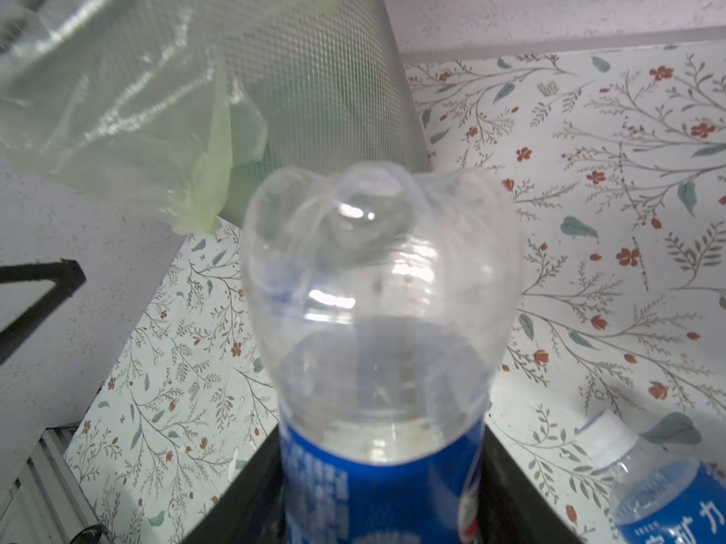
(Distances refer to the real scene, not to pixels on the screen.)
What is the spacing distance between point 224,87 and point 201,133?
0.028 metres

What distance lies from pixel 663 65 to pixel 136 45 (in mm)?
450

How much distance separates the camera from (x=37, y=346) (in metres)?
0.512

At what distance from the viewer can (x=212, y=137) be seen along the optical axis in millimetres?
174

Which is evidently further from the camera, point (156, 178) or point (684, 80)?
point (684, 80)

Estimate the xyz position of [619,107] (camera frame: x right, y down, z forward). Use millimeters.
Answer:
(268, -160, 297)

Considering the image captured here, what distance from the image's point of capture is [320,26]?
166 mm

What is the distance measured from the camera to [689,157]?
25.3cm

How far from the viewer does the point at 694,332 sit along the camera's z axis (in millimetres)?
215

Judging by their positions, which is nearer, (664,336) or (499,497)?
(499,497)

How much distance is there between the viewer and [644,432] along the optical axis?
211 millimetres

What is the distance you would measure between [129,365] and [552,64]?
720 mm

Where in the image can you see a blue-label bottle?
(383, 329)

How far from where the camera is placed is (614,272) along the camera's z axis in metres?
0.251

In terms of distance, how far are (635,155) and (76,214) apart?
74.9 cm

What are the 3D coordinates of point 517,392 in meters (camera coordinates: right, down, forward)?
(0.133, 0.097, 0.255)

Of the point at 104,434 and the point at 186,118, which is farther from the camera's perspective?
the point at 104,434

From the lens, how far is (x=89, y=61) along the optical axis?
13.5 cm
